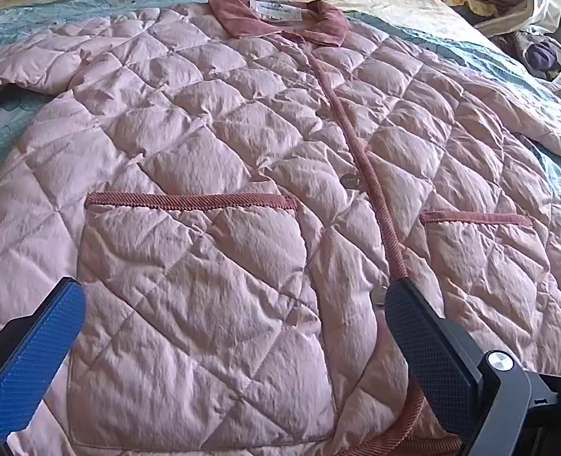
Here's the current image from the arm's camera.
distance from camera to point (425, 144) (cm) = 34
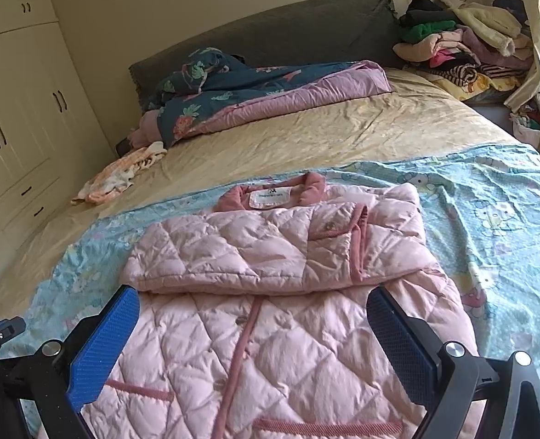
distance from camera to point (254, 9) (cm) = 176
